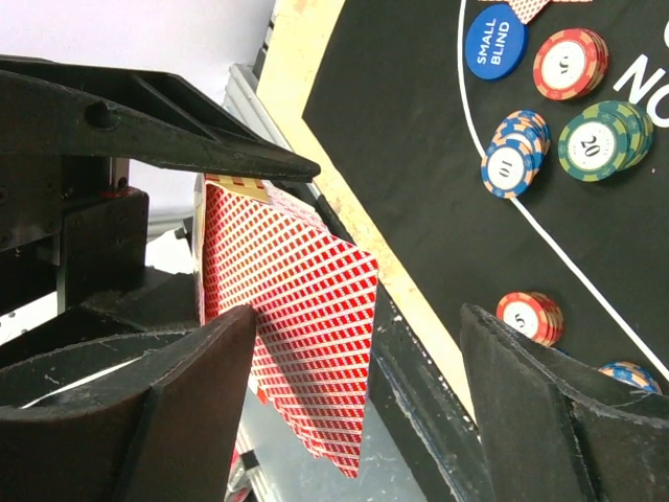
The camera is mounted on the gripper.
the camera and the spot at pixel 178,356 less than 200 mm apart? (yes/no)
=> yes
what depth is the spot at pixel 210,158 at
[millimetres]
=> 162
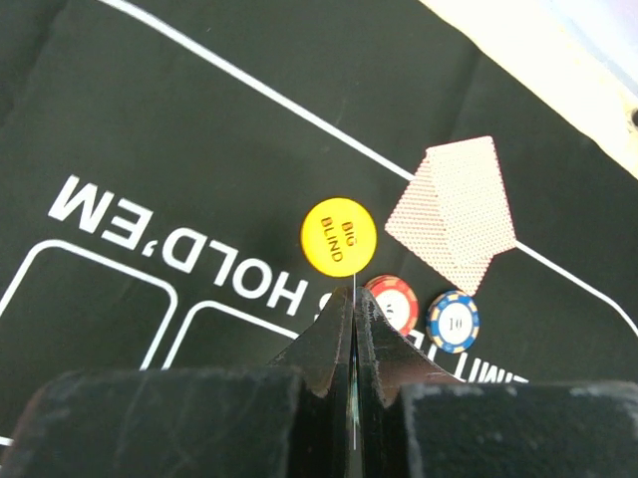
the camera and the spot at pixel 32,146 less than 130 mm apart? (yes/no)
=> no
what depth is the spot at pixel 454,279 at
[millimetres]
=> 301
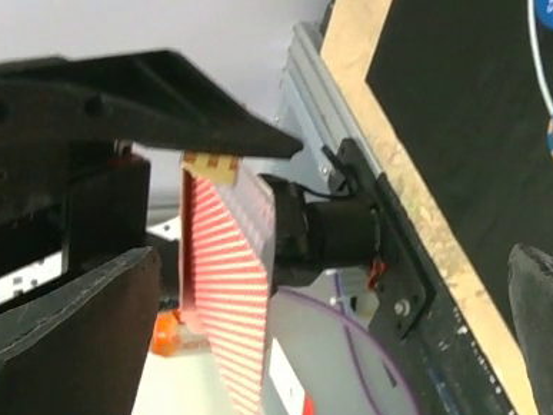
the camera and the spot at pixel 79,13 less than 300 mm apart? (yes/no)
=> no
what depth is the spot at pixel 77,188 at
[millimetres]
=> 269
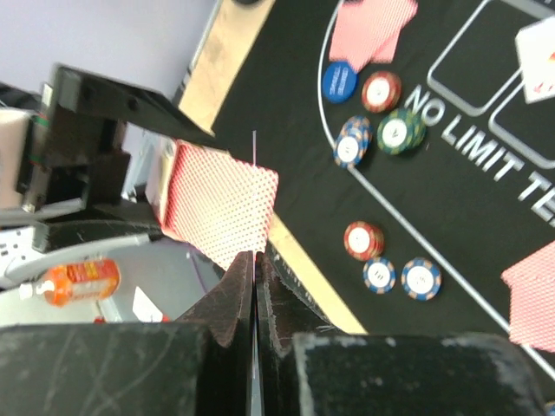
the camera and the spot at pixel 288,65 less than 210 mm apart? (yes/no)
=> no
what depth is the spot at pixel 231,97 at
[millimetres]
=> 606
